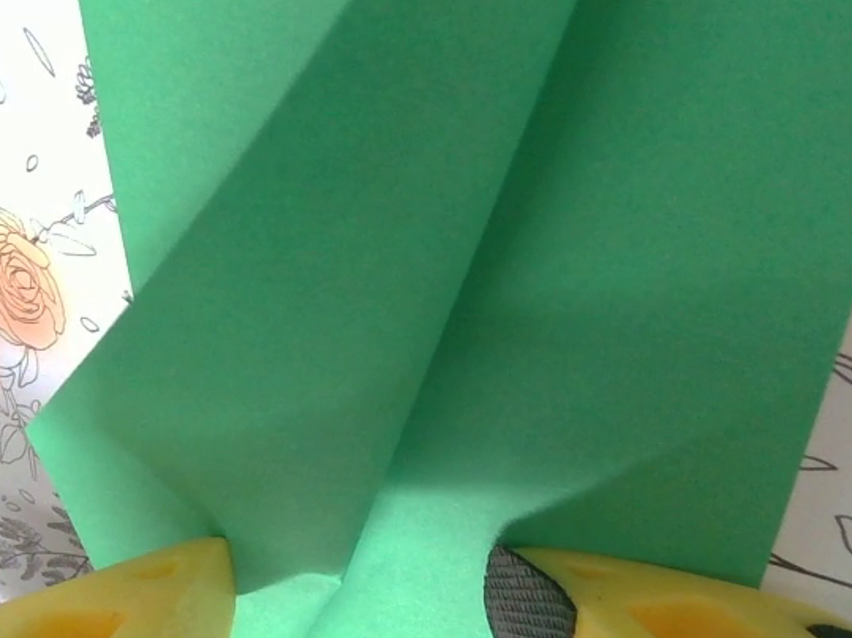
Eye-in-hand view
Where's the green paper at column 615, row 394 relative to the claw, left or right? right
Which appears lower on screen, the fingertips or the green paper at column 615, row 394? the fingertips
